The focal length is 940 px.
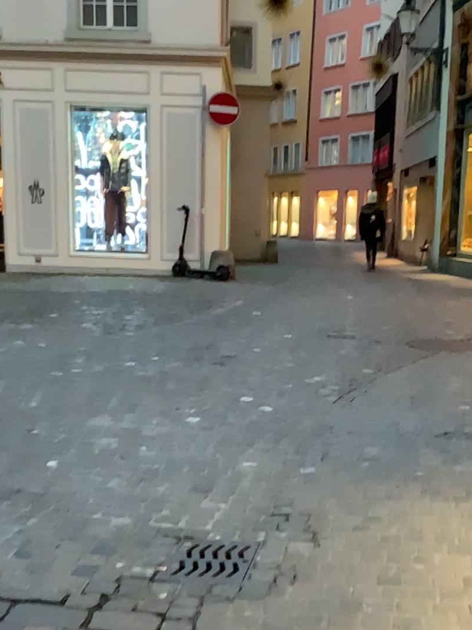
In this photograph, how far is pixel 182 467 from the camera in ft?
14.2

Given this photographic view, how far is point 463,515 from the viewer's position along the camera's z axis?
142 inches

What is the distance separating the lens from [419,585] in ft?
9.71

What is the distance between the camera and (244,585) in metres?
3.03

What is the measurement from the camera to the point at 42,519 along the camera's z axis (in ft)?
11.8

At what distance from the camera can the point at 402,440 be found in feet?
15.4

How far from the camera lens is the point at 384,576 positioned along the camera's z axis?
3041 mm

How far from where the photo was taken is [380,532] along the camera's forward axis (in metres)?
3.45
